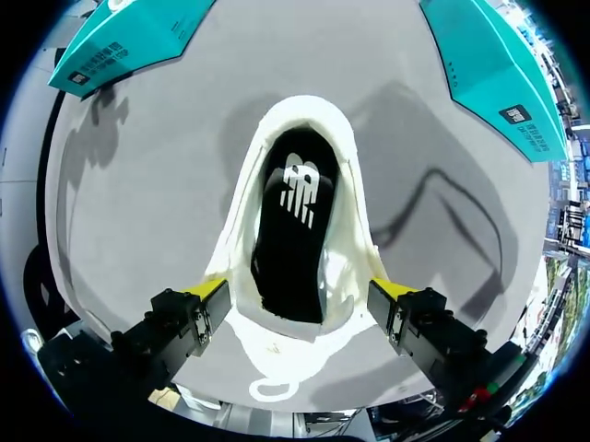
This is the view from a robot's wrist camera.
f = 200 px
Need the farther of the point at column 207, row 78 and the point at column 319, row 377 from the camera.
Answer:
The point at column 319, row 377.
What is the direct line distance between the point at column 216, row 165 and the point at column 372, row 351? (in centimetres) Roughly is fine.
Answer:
33 centimetres.
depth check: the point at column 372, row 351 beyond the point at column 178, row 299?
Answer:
Yes.
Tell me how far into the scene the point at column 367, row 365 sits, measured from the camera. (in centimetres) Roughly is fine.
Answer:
22 centimetres.
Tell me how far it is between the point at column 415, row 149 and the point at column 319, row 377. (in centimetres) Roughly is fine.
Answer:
35 centimetres.
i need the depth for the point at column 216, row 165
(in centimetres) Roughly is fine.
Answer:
20 centimetres.
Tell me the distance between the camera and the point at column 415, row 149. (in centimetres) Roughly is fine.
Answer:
20 centimetres.
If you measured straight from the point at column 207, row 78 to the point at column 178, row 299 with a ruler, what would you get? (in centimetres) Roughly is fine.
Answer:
25 centimetres.
